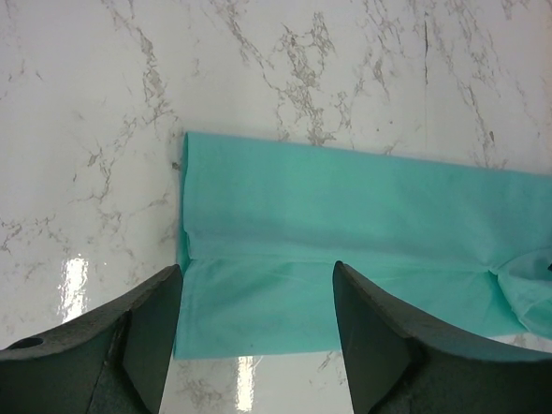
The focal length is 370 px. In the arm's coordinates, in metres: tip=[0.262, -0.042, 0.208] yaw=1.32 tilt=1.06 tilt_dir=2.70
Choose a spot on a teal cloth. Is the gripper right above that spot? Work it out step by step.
Teal cloth: at (453, 238)
Going straight down, the gripper lands at: (187, 277)
Error right in the picture ≈ 0.318 m
Error up in the picture ≈ 0.046 m
Picture right, in the arm's axes = (cos(yaw), sin(yaw)) = (cos(1.32), sin(1.32)) = (0.248, 0.969)
Picture up, in the arm's axes = (-sin(yaw), cos(yaw)) = (-0.969, 0.248)
Move = error right × picture right + error up × picture up = 0.318 × (0.248, 0.969) + 0.046 × (-0.969, 0.248) = (0.034, 0.320) m
Target = tip + move = (0.262, -0.042) + (0.034, 0.320) = (0.296, 0.278) m
Length of the move = √(0.034² + 0.320²) = 0.322 m
Lined up (within 0.02 m)? 0.322 ≥ 0.02, so no
